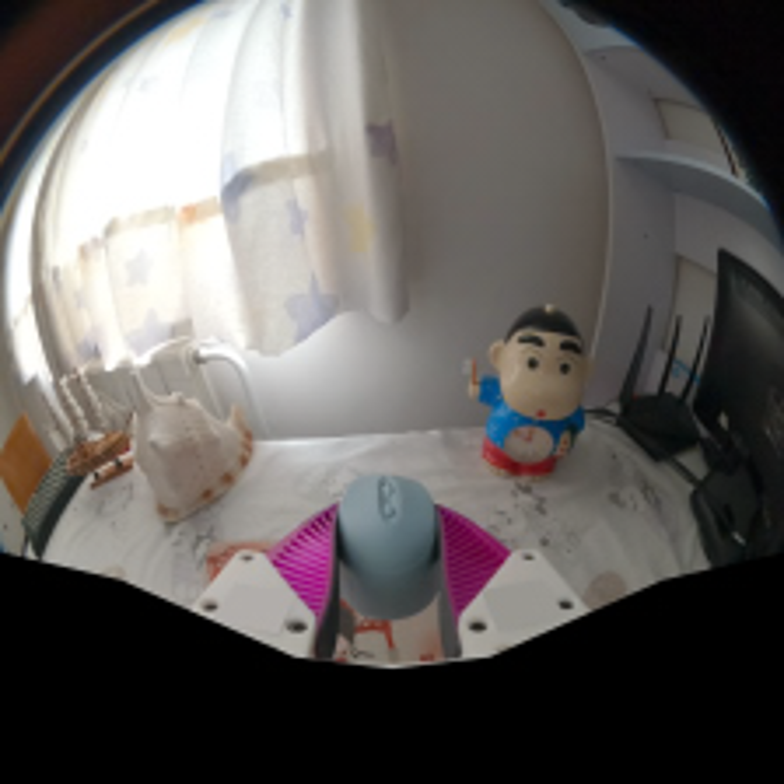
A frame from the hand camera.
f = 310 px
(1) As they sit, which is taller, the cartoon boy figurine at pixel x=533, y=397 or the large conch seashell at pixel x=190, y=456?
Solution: Of the cartoon boy figurine at pixel x=533, y=397 and the large conch seashell at pixel x=190, y=456, the cartoon boy figurine is taller.
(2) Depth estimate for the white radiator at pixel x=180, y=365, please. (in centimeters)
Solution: From the viewpoint of this photo, the white radiator at pixel x=180, y=365 is 56.3 centimeters away.
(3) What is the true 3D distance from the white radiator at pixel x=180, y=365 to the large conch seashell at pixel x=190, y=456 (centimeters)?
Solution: The estimated distance from the large conch seashell at pixel x=190, y=456 to the white radiator at pixel x=180, y=365 is 34.9 centimeters.
